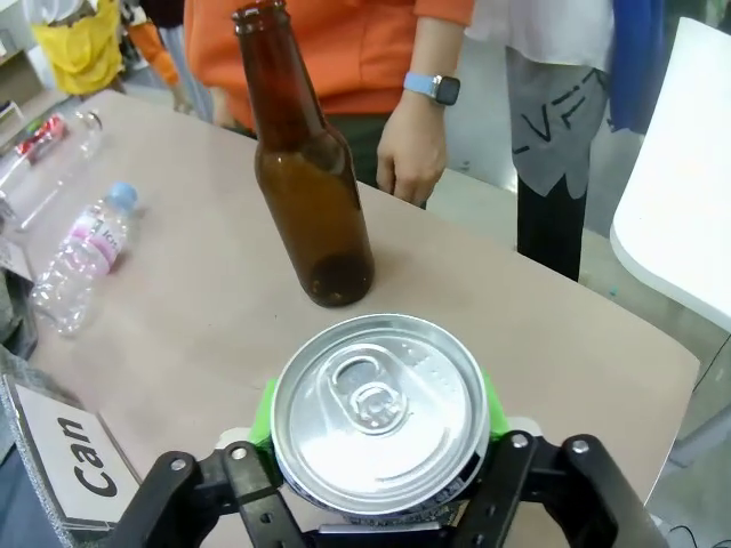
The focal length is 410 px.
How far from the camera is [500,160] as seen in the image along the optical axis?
1506 millimetres

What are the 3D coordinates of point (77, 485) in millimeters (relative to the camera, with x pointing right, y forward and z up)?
(-154, 162, -108)

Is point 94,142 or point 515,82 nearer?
point 94,142

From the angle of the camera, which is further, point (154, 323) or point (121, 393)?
point (154, 323)

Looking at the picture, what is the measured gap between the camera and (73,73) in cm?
164.6

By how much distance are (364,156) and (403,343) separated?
44.7 centimetres

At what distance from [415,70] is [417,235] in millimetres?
238

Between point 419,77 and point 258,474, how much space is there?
1.461 feet

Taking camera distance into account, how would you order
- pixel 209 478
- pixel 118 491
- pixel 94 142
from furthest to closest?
pixel 94 142
pixel 118 491
pixel 209 478

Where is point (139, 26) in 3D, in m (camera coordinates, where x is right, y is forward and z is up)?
(-1.457, 2.019, 1.638)

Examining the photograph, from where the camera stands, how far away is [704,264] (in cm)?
26.0

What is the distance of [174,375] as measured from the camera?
0.881 feet

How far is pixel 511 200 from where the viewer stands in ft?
5.228

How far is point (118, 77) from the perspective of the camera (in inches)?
76.65

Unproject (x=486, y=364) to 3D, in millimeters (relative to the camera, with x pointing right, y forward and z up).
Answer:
(72, 239, -50)

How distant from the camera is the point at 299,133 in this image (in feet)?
0.638

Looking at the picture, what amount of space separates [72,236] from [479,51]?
4.303ft

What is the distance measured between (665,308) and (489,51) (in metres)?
1.104

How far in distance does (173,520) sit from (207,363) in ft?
0.662

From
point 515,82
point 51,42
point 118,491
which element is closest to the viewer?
point 118,491

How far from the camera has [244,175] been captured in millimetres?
408

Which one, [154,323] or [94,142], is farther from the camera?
[94,142]

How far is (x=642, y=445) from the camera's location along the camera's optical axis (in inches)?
7.34
